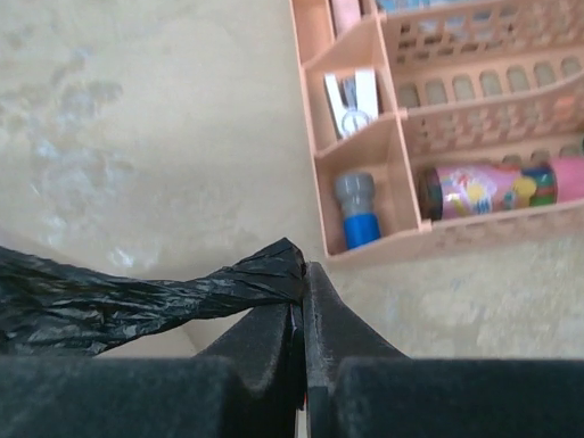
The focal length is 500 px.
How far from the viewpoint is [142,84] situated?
0.47 m

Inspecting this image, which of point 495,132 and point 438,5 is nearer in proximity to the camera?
point 438,5

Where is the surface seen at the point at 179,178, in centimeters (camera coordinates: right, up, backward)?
(-9.8, 3.6, -43.4)

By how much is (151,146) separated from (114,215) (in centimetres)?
7.0

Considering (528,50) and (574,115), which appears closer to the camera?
(574,115)

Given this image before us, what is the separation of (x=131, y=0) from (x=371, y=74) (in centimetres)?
26.9

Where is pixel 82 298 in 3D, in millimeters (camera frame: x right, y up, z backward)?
(-62, -24, -148)

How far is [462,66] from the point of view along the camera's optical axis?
427mm

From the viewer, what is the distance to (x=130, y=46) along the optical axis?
1.572ft

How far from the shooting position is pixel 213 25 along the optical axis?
1.558 ft

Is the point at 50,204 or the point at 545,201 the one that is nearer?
the point at 545,201

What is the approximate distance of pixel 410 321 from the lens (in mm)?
378

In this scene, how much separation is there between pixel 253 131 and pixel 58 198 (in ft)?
0.60

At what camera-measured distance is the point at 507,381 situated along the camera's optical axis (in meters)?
0.03

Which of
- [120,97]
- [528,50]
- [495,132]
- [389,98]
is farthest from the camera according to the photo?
[120,97]

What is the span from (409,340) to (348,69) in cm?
21.9

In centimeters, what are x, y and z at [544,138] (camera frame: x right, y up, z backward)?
(20.7, 6.6, -39.7)

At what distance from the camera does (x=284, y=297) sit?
11.2 centimetres

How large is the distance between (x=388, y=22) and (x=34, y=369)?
0.37 meters

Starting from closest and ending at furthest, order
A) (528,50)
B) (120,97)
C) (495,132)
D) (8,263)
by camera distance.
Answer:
(8,263)
(495,132)
(528,50)
(120,97)

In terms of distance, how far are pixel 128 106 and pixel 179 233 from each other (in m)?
0.14

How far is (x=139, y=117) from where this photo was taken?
0.46 m

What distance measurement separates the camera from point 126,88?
0.47m
